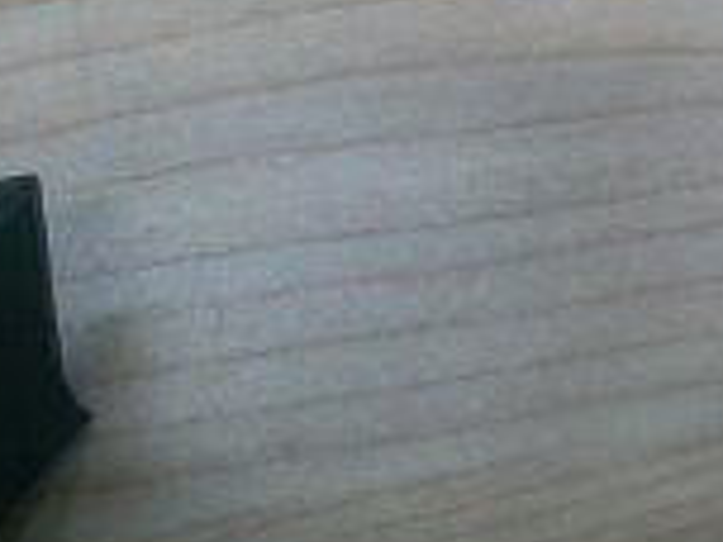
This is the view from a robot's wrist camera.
In this image, the depth of pixel column 506, row 164 is roughly 0.108 metres.
Of pixel column 516, row 249 and pixel column 7, row 368, the camera is closer to pixel column 7, row 368.
The range from the camera to pixel column 173, row 392 is 0.101 metres.
Pixel column 630, row 273 sits 0.102 metres from the camera.
